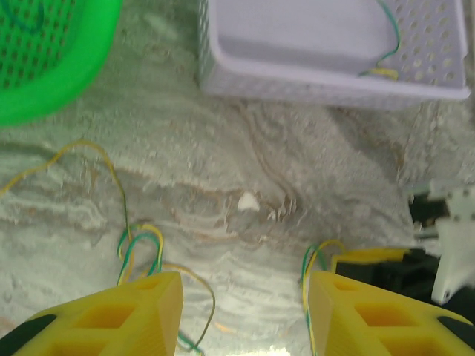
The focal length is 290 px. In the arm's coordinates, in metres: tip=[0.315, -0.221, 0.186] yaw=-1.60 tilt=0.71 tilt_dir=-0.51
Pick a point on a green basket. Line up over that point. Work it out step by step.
Green basket: at (55, 41)
Spot straight below the gripper: (174, 250)
Gap right in the picture ≈ -0.101 m
Gap up in the picture ≈ 0.165 m
Picture right, in the arm's axes = (cos(yaw), sin(yaw)) = (cos(-1.60), sin(-1.60)) = (-0.029, -1.000)
Picture up, in the arm's axes = (-sin(yaw), cos(yaw)) = (1.000, -0.029)
Move = gap right × picture right + gap up × picture up = -0.101 × (-0.029, -1.000) + 0.165 × (1.000, -0.029) = (0.168, 0.096) m
Goal = tip + move = (0.315, -0.221) + (0.168, 0.096) = (0.483, -0.125) m
Distance to move = √(0.168² + 0.096²) = 0.193 m
Lined up already (within 0.02 m)? 0.193 ≥ 0.02, so no
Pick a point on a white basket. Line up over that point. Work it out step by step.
White basket: at (238, 66)
Spot straight below the gripper: (174, 250)
Gap right in the picture ≈ 0.026 m
Gap up in the picture ≈ 0.126 m
Picture right, in the arm's axes = (cos(yaw), sin(yaw)) = (cos(-1.60), sin(-1.60)) = (-0.029, -1.000)
Picture up, in the arm's axes = (-sin(yaw), cos(yaw)) = (1.000, -0.029)
Move = gap right × picture right + gap up × picture up = 0.026 × (-0.029, -1.000) + 0.126 × (1.000, -0.029) = (0.125, -0.030) m
Goal = tip + move = (0.315, -0.221) + (0.125, -0.030) = (0.440, -0.251) m
Distance to move = √(0.125² + (-0.030)²) = 0.129 m
Lined up already (within 0.02 m)? 0.129 ≥ 0.02, so no
